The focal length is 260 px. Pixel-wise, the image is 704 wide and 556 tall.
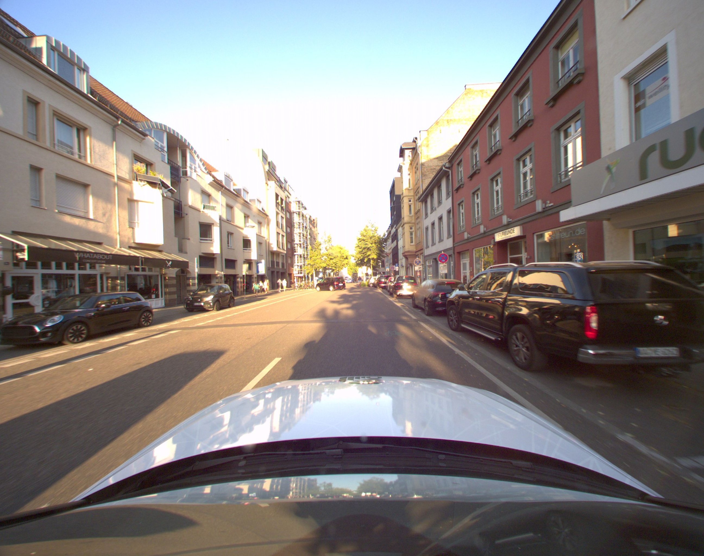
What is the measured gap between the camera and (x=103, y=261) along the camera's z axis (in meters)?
12.0

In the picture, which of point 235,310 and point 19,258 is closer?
point 19,258

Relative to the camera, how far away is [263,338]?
6727mm

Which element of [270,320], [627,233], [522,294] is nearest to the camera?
[522,294]

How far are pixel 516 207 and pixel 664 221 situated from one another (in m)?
5.84

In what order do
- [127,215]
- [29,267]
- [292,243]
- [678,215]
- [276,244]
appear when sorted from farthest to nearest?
[292,243]
[276,244]
[127,215]
[29,267]
[678,215]

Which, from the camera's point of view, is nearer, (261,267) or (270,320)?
(270,320)

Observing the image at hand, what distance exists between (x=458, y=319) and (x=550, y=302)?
3705 mm

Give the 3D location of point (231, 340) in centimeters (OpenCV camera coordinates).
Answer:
(-335, 168, 703)

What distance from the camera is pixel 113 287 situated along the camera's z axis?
13839mm

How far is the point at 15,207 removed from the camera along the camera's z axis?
32.9ft

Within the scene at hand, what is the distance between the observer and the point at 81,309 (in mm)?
8136

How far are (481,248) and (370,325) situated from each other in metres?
11.2

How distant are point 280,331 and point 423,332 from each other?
4030 millimetres

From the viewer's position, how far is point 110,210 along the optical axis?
13950 mm

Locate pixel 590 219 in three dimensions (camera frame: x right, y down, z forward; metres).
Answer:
(6.39, -1.53, 7.21)

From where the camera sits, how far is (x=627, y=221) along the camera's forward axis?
20.6 feet

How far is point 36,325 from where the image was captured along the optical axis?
7248mm

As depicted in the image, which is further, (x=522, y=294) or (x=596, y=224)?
(x=596, y=224)

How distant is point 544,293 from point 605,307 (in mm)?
735

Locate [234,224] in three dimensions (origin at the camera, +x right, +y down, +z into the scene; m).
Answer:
(-12.75, -5.34, 27.46)

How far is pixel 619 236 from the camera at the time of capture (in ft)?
22.8

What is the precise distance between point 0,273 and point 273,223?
29381mm
